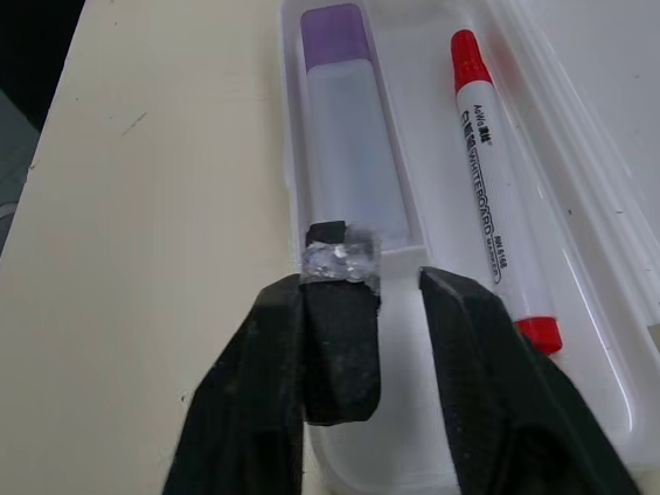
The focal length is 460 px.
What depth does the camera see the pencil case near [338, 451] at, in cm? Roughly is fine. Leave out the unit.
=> 12
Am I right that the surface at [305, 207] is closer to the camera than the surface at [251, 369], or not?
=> nope
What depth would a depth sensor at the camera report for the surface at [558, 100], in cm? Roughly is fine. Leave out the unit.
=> 17
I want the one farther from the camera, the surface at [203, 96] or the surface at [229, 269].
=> surface at [203, 96]
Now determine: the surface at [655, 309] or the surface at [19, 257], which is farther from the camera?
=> surface at [19, 257]
